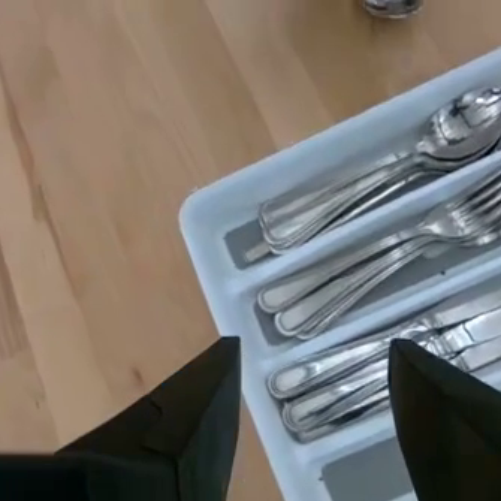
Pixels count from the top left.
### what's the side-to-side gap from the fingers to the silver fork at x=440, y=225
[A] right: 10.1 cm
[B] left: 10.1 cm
[A]

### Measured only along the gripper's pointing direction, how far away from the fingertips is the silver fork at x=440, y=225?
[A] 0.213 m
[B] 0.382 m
[A]

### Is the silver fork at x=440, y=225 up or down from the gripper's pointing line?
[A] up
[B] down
[B]

